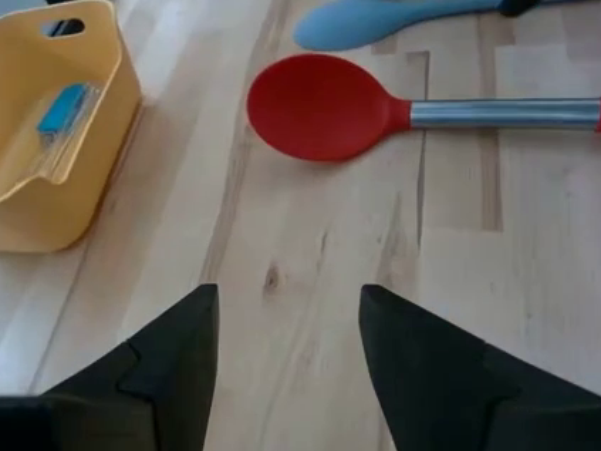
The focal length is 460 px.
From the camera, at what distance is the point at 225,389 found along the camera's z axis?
0.251 m

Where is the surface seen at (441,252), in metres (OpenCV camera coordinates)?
(0.079, 0.015, 0.271)

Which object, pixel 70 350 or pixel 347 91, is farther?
pixel 347 91

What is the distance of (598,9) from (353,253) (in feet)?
0.835

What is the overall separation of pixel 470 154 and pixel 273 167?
5.04 inches

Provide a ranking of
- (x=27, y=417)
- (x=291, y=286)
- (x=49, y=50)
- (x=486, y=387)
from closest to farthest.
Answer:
(x=27, y=417)
(x=486, y=387)
(x=291, y=286)
(x=49, y=50)

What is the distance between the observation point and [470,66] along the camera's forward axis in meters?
0.341

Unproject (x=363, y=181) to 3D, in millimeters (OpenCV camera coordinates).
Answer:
(40, -29, 306)

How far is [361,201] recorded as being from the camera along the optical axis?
0.299 metres

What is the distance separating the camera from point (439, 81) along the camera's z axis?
0.339 metres

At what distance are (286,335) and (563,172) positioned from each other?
18.6 centimetres

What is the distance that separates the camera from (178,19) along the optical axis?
0.450 m

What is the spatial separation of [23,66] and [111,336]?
27.7 cm

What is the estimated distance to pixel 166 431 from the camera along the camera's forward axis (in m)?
0.062

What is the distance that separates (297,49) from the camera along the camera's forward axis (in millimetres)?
390

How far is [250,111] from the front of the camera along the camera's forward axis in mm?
298

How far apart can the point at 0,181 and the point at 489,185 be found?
377 millimetres

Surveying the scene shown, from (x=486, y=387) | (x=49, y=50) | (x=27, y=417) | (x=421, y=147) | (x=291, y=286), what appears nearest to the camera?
(x=27, y=417)

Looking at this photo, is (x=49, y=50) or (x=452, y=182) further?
(x=49, y=50)

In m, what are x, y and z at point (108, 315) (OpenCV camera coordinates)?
(-0.125, 0.058, 0.288)

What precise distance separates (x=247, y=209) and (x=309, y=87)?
9.1 cm

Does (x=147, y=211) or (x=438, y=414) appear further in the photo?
(x=147, y=211)

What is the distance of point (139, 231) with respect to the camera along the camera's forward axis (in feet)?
1.048
